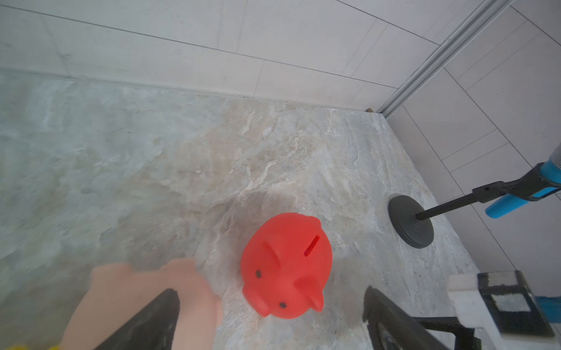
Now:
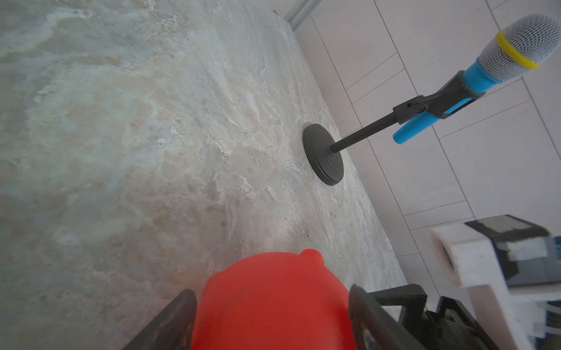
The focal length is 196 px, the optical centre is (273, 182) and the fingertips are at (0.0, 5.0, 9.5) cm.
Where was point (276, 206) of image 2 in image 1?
[360, 256]
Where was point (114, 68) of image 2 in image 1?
[283, 182]
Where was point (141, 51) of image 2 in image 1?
[292, 171]
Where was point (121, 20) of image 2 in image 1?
[285, 159]
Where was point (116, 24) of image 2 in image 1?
[283, 162]
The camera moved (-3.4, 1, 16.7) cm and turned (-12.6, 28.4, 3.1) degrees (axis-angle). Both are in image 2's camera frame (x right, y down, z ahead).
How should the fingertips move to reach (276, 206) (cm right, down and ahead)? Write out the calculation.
In image 1: (360, 256)
Lens distortion: small
Corrected for the turn = (360, 256) rotated by (12.6, -28.4, -3.1) degrees = (258, 203)
Shift in x = 258 - 276 = -18 px
Pixels from centre = 258 - 273 = -15 px
Depth = (focal length * move right - pixels from centre * move ahead) / shift = (196 * (-3.4) - (-15) * 16.7) / (-18) = (-666.4 - (-250.5)) / (-18) = -415.9 / (-18) = 23.1 cm
Right of the camera = (x - centre x) * depth / focal length = (276 - 273) * 23.1 / 196 = 0.4 cm
Down from the camera = (y - centre y) * depth / focal length = (206 - 182) * 23.1 / 196 = 2.8 cm
Offset = (right, down, depth) - fingertips = (0.4, 2.8, 23.1) - (0.0, 5.0, 9.5) = (0.4, -2.2, 13.6) cm
Between the fingers? no
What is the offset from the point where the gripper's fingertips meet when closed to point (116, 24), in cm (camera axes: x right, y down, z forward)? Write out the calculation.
In image 1: (283, 162)
Lens distortion: small
Corrected for the turn = (283, 162) rotated by (12.6, -28.4, -3.1) degrees = (174, 113)
Shift in y = 113 - 24 = 89 px
Pixels from centre = 113 - 182 = -69 px
Depth = (focal length * move down - pixels from centre * move ahead) / shift = (196 * 1 - (-69) * 16.7) / 89 = (196 - (-1152.3)) / 89 = 1348.3 / 89 = 15.1 cm
Right of the camera ≈ -12.1 cm
Down from the camera ≈ -11.4 cm
Offset = (right, down, depth) - fingertips = (-12.1, -11.4, 15.1) - (0.0, 5.0, 9.5) = (-12.1, -16.4, 5.6) cm
Between the fingers? no
